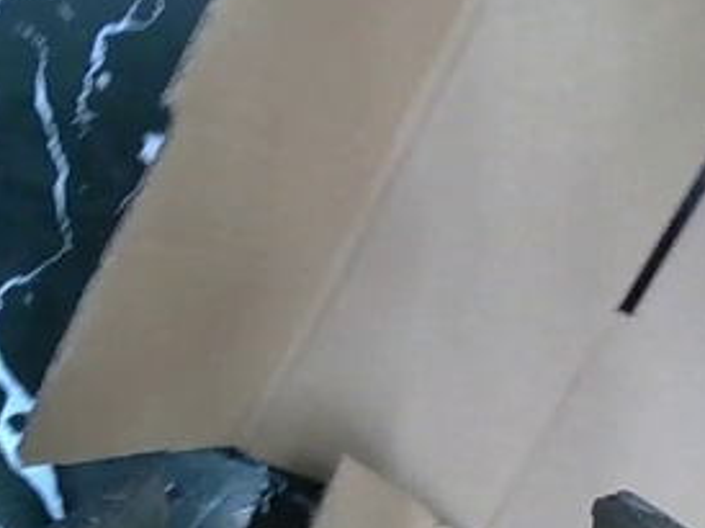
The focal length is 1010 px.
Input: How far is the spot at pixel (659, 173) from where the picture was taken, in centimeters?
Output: 21.4 cm.
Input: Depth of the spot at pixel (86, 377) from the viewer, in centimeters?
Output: 15.9 cm.
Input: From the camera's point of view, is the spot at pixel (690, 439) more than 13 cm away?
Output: Yes.
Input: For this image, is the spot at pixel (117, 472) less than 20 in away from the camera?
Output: Yes.
